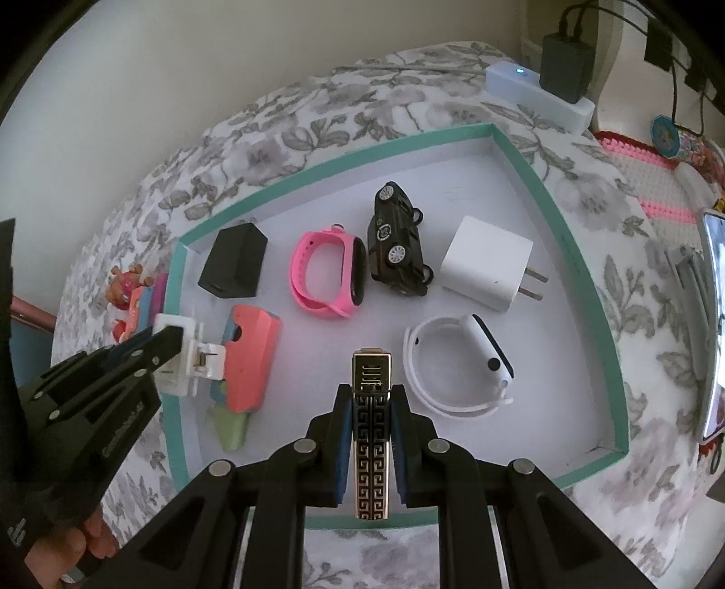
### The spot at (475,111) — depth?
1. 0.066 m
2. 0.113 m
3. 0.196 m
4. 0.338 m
3.

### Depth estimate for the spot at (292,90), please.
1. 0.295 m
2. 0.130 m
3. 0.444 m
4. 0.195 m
1.

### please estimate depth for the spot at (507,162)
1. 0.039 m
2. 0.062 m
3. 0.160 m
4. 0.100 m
3.

